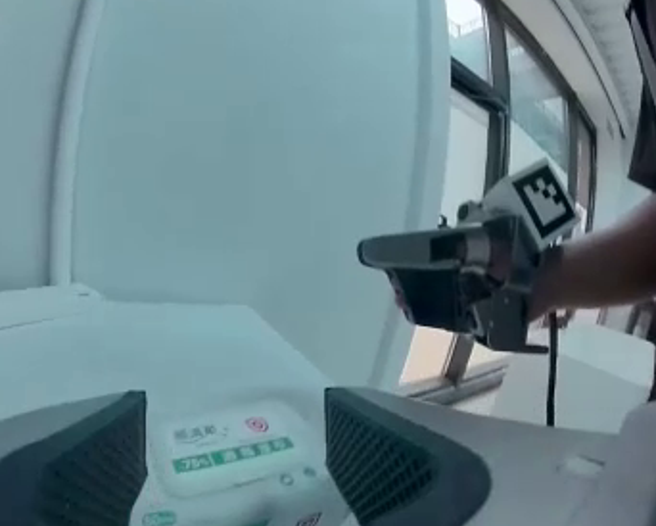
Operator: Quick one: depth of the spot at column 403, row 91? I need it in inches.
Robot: About 31.3in.
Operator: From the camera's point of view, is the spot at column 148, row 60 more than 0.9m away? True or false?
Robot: False.
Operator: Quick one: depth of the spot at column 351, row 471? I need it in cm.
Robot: The depth is 7.9cm.
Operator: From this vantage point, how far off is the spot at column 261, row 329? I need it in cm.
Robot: Around 54.5cm.
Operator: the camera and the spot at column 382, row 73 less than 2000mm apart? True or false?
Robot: True.
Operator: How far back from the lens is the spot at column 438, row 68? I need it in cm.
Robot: 82.6cm, roughly.
